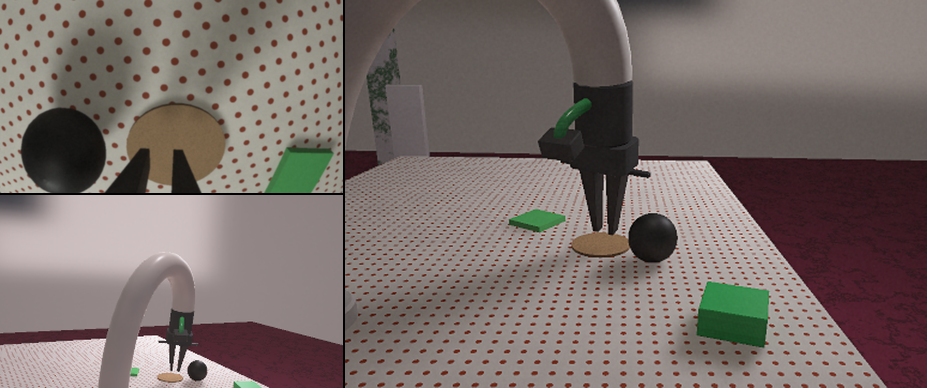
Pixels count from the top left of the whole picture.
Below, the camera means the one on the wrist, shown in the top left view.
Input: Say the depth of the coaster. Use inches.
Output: 6.9 inches
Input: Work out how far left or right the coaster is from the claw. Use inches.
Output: 0.5 inches to the right
